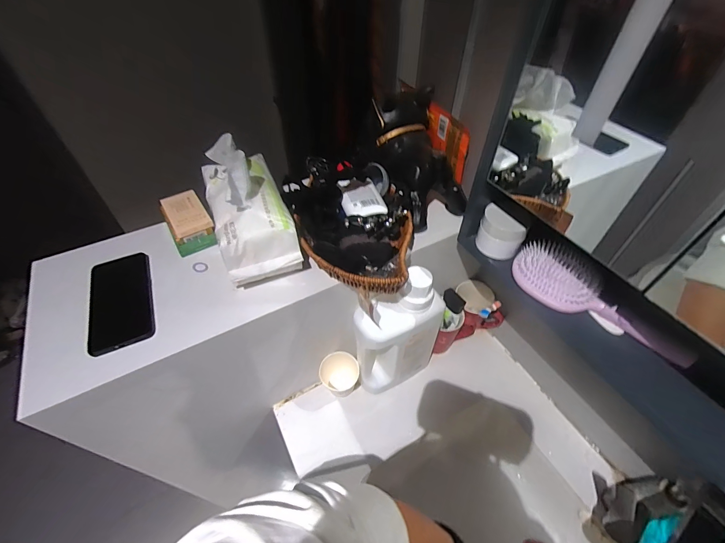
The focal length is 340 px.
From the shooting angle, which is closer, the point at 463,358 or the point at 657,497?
the point at 657,497

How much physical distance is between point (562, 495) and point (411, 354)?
381mm

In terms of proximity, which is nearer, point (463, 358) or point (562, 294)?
point (562, 294)

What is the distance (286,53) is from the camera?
1439 millimetres

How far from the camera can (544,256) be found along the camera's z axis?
473 millimetres

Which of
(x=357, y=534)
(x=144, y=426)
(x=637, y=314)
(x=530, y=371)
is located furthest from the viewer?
(x=530, y=371)

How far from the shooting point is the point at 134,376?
45.3 centimetres

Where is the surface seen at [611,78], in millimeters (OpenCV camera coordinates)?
(218, -169, 296)

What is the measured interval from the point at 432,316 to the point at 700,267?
1.492 ft

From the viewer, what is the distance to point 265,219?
18.40 inches

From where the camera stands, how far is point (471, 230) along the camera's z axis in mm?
540

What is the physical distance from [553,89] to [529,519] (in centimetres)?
84.0

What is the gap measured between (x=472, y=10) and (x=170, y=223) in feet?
1.83

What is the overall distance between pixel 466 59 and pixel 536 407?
655 mm

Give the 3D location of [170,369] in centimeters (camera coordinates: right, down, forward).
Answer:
(-27.9, 14.2, 49.1)

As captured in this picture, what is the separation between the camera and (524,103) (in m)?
0.69

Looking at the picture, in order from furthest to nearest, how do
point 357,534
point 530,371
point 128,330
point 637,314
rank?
point 530,371, point 128,330, point 637,314, point 357,534

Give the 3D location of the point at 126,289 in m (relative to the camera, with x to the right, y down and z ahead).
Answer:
(-0.357, 0.028, 0.512)

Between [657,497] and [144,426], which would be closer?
[657,497]

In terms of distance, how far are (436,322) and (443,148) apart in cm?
31.4

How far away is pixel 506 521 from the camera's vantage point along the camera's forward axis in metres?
0.70

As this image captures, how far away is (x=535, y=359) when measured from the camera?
74.4 centimetres

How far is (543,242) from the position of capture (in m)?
0.48
